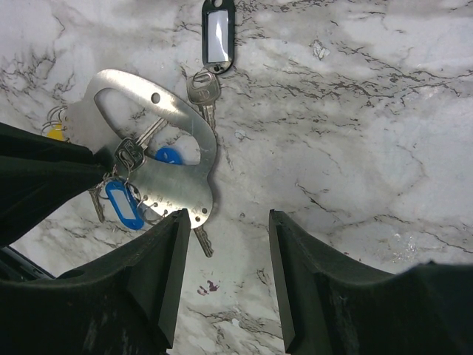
Does a 0.21 metres forward stroke of the gripper leave the fingertips short of the black-framed tag @ (219,33)?
no
which way to slide the plate @ (174,185) so it lines up with the gripper, left or right in the photo?
right
Along the gripper's pointing axis, does a displacement of 0.1 metres bring the fingertips beyond the plane level with the plate @ (174,185)?
yes
To reach the black-framed tag @ (219,33) in this image, which way should the plate @ (174,185) go vertically?
up
